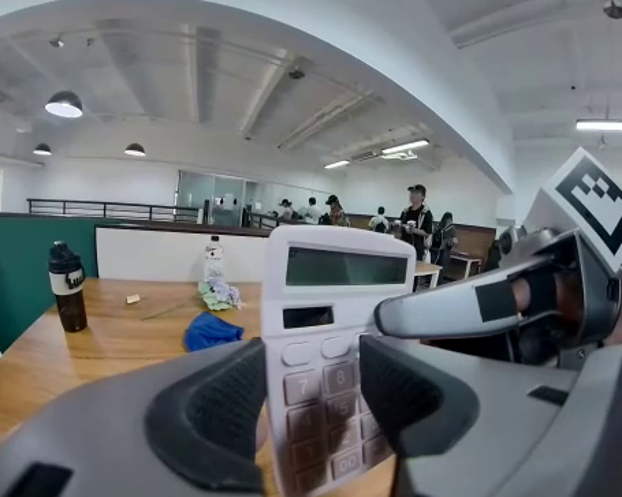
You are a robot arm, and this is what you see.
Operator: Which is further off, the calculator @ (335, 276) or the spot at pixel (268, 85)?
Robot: the spot at pixel (268, 85)
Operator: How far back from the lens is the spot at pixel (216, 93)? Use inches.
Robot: 140.5 inches
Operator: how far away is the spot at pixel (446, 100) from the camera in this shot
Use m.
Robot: 1.509 metres
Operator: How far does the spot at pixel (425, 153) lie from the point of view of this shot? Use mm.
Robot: 4142 millimetres
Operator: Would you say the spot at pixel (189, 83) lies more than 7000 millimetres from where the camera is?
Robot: no
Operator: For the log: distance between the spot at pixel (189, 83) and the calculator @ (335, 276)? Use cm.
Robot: 510.6 centimetres
